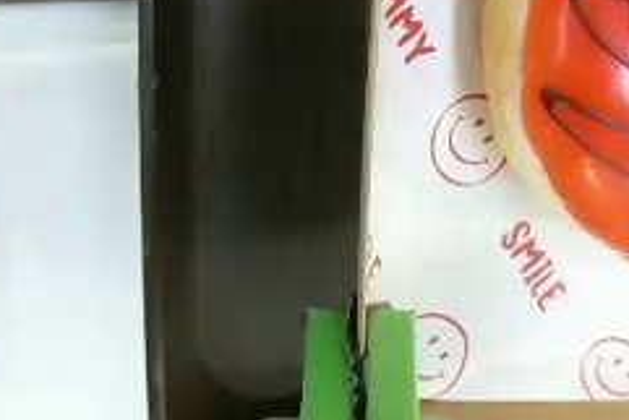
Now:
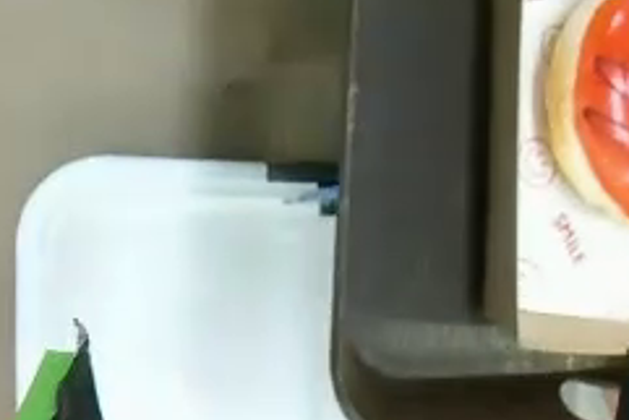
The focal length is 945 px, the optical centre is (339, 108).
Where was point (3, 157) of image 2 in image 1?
out of view
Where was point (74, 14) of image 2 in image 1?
out of view
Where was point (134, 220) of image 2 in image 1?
[16, 72]
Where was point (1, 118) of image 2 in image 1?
out of view
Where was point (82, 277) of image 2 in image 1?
out of view
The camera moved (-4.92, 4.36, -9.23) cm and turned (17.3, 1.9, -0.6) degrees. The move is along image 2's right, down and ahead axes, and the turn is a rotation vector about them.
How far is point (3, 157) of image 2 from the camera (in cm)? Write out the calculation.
In image 1: out of view, so can't triangulate
Estimated depth ~ 46.1 cm
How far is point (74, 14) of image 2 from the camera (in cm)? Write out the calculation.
In image 1: out of view, so can't triangulate
Estimated depth ~ 48.5 cm
